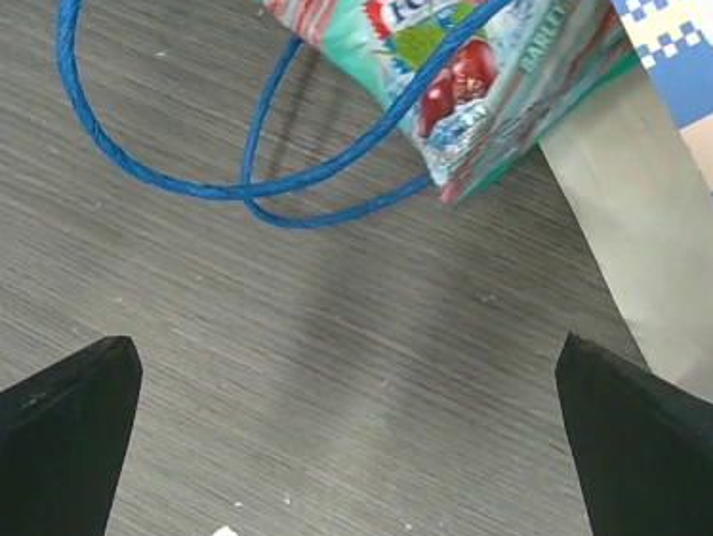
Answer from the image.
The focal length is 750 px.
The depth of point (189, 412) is twenty-eight centimetres.
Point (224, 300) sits twenty-eight centimetres from the camera.
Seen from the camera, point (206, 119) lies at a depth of twenty-nine centimetres.
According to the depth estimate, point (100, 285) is twenty-nine centimetres from the camera.
